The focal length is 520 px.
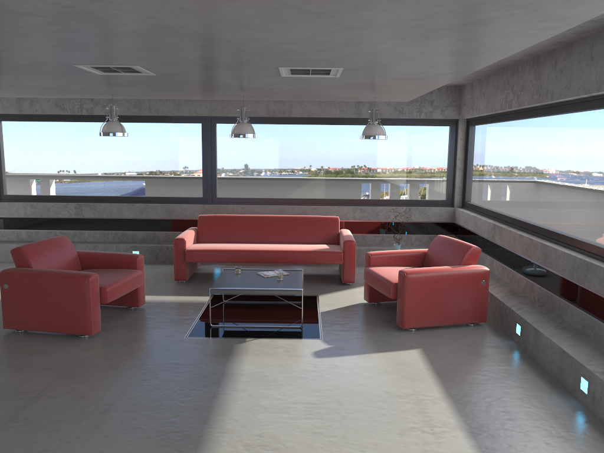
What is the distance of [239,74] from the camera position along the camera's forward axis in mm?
5035

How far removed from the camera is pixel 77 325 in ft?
17.4

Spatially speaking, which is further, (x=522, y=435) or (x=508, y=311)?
(x=508, y=311)

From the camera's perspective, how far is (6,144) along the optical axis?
8989mm

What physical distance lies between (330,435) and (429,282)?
2.45 meters

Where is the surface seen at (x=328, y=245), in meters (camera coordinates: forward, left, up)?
(7.86, -0.39, -0.29)

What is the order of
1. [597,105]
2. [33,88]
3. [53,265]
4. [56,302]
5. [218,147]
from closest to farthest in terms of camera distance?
[597,105]
[56,302]
[53,265]
[33,88]
[218,147]

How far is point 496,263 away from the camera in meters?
6.98

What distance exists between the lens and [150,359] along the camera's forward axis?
4834 millimetres

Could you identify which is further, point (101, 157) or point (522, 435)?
point (101, 157)

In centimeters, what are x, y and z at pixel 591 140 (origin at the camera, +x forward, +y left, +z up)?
(505, -280, 83)

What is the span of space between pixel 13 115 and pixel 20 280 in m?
4.72

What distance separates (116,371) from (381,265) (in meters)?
3.35

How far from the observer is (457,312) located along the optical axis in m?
5.72

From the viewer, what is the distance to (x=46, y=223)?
9.03 metres

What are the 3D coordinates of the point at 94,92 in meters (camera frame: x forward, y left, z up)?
(6.94, 2.75, 1.77)

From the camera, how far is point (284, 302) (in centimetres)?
664

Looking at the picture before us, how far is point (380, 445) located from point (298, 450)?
544 mm

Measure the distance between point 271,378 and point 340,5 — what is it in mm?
3079

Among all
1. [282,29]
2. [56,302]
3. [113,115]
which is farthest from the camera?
[113,115]

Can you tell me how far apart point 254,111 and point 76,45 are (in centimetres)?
518

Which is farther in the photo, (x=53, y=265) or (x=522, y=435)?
(x=53, y=265)

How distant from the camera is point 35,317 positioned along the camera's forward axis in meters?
5.37
